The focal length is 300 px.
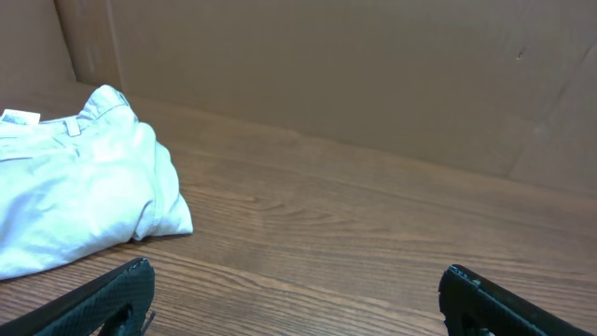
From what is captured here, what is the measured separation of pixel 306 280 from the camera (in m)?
0.30

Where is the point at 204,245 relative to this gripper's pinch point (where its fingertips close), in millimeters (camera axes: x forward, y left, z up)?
(220, 98, -47)

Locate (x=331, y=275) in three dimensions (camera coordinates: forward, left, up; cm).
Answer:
(31.4, -3.3, -11.1)

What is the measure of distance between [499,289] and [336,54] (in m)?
0.51

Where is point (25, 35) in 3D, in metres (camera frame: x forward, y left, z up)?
(0.530, 0.483, 0.236)

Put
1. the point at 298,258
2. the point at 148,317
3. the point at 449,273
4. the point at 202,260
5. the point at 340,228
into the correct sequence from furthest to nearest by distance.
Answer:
the point at 340,228 > the point at 298,258 > the point at 202,260 > the point at 148,317 > the point at 449,273

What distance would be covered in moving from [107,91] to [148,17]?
0.721 ft

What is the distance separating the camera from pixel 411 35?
50.1cm

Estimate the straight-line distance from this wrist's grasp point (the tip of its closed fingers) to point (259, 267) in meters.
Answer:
0.22

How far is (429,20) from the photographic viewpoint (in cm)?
48.5

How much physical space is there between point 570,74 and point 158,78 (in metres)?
0.74

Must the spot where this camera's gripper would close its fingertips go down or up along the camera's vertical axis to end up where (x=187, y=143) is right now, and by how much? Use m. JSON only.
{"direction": "up", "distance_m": 0.076}

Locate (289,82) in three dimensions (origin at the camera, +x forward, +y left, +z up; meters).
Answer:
(0.570, 0.018, 0.162)

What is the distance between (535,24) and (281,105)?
1.435ft

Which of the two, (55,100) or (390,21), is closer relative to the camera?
(390,21)

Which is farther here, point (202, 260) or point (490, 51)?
point (490, 51)

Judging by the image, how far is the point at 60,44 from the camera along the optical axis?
593 millimetres

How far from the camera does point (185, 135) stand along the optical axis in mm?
515

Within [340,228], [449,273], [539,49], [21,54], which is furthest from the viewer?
[21,54]

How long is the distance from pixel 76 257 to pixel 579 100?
75.5cm

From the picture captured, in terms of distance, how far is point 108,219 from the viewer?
27.2 cm

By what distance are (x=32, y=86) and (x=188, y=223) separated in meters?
0.50

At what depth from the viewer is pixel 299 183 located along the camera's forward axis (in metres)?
0.45

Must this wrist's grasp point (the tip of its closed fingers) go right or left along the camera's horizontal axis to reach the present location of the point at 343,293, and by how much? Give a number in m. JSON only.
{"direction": "right", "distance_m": 0.045}

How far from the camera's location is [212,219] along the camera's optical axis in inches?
13.88

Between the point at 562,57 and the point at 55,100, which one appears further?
the point at 55,100

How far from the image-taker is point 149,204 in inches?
11.51
